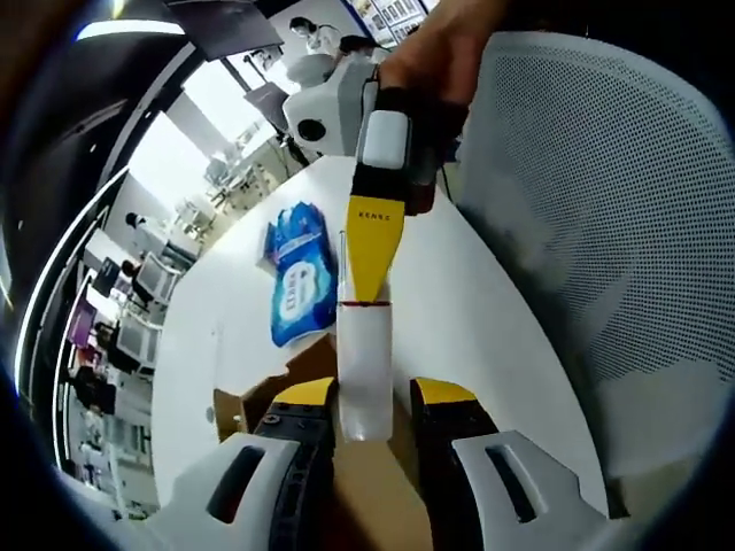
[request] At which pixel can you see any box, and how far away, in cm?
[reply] (301, 372), 24 cm
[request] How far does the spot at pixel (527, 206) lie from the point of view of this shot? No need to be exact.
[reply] ~22 cm
